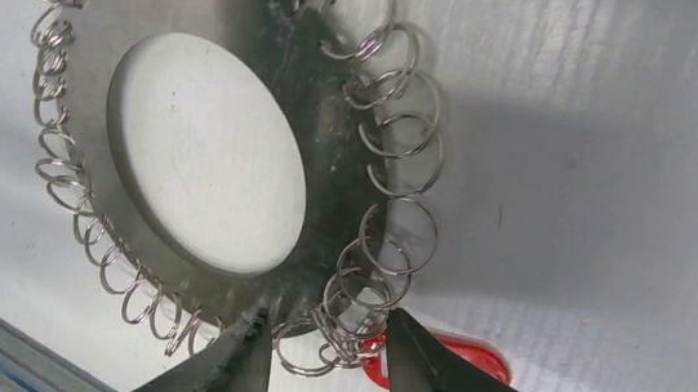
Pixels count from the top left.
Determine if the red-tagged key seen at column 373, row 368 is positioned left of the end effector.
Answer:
no
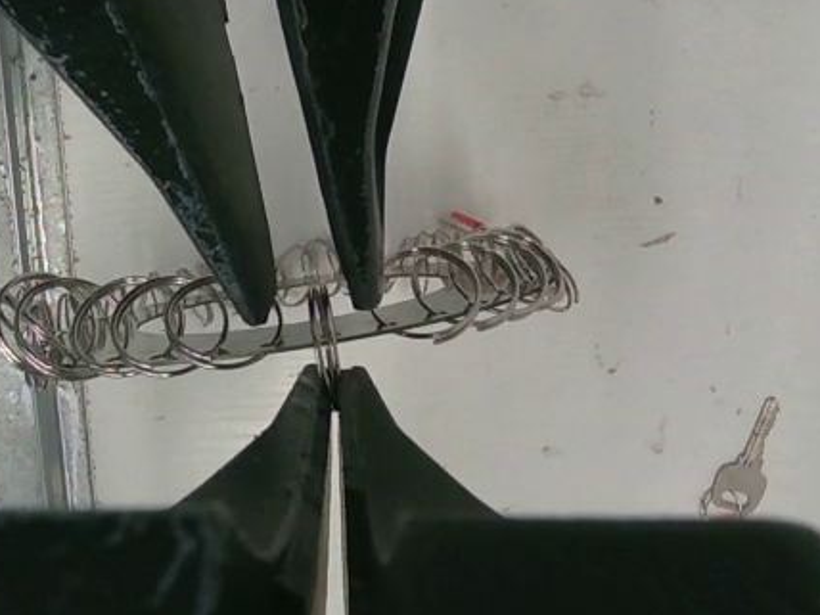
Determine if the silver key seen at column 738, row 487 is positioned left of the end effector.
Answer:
no
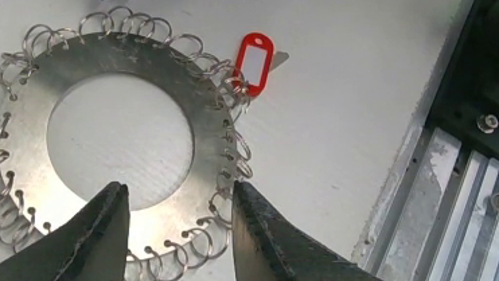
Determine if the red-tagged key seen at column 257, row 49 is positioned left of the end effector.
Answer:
no
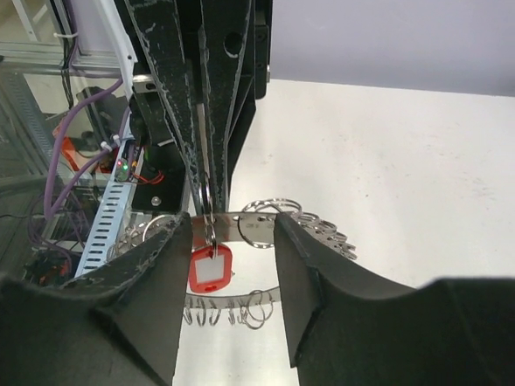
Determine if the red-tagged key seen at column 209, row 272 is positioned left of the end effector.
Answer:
yes
